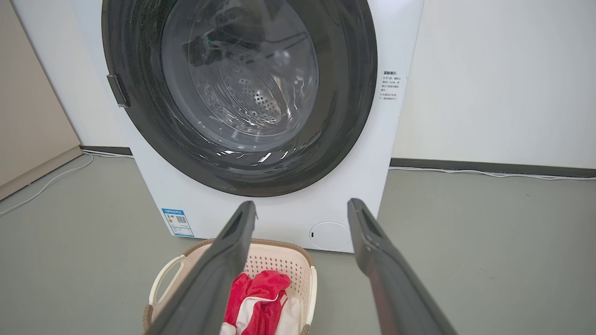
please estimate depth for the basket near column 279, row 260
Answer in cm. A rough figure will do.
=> About 55 cm.
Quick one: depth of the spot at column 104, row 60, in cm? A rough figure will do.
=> About 43 cm.
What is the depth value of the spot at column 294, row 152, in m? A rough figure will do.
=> About 0.48 m.
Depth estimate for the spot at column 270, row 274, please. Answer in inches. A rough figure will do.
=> About 21 in.
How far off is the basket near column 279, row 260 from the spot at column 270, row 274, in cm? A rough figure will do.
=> About 4 cm.
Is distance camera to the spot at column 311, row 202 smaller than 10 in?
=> No.
